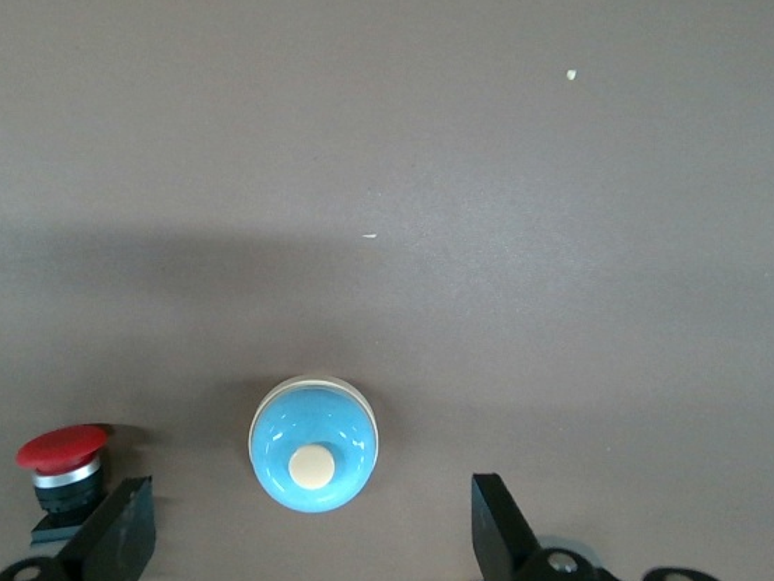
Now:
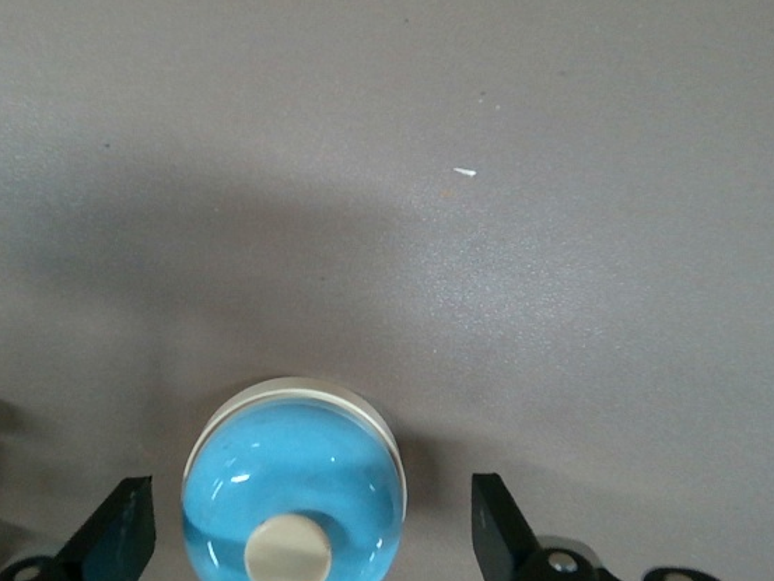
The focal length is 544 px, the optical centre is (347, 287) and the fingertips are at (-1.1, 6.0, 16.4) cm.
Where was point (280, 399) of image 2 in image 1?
[294, 388]
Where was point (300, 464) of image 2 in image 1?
[309, 420]
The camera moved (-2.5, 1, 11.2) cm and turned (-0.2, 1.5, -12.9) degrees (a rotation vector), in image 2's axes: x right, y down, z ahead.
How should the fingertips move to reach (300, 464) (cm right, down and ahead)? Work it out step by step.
Same point in image 1: (309, 420)
Lens distortion: small
Corrected for the turn = (309, 420) rotated by (0.2, -1.5, 12.9) degrees = (266, 405)
Parallax in y = 405 - 464 = -59 px
Pixels from centre = 405 - 287 = 118 px
Depth = (focal length · move down - pixels from centre · move ahead) / parallax = (544 · 1 - 118 · 11.2) / (-59) = (544 - 1321.6) / (-59) = -777.6 / (-59) = 13.2 cm
Right of the camera = (x - centre x) · depth / focal length = (300 - 347) · 13.2 / 544 = -1.1 cm
Down from the camera = (y - centre y) · depth / focal length = (464 - 287) · 13.2 / 544 = 4.3 cm
From the fingertips = (right, down, depth) - fingertips = (-1.1, 4.3, 13.2) - (-1.1, 6.0, 16.4) = (0.0, -1.7, -3.2) cm
Between the fingers? no
